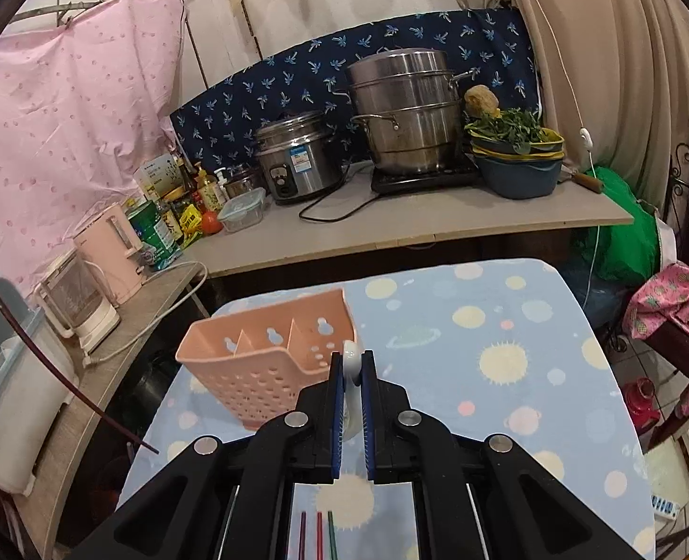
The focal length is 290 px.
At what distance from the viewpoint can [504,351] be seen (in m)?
0.319

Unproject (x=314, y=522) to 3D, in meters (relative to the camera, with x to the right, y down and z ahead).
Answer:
(-0.032, 0.243, 0.218)

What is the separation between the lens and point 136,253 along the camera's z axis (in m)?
0.702

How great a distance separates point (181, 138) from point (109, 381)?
1.105 m

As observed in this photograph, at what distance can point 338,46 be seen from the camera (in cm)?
77.3

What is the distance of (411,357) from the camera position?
361 millimetres

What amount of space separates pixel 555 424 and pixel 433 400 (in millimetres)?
146

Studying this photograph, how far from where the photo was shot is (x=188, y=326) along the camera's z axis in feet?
2.509

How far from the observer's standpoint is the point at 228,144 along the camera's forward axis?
108.6 centimetres

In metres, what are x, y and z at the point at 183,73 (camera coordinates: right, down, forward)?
(-0.747, -0.956, 0.939)

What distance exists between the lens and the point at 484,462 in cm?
5.5

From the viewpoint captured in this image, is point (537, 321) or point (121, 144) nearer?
point (537, 321)

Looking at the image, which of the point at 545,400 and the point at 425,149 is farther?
the point at 425,149

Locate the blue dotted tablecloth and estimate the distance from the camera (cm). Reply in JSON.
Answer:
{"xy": [493, 350], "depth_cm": 32.6}

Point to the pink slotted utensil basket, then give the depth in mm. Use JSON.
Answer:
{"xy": [262, 355], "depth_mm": 237}

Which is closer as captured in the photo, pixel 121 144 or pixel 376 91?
pixel 376 91

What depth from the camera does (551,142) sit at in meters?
0.454

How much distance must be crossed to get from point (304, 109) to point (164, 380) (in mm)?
998

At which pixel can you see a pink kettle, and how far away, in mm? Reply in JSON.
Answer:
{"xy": [113, 251], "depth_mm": 606}

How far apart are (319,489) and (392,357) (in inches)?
7.56

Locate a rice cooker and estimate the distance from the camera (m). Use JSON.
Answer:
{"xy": [299, 157], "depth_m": 0.784}

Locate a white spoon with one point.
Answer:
(350, 398)

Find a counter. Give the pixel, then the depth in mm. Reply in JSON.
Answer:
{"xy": [422, 218], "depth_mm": 598}
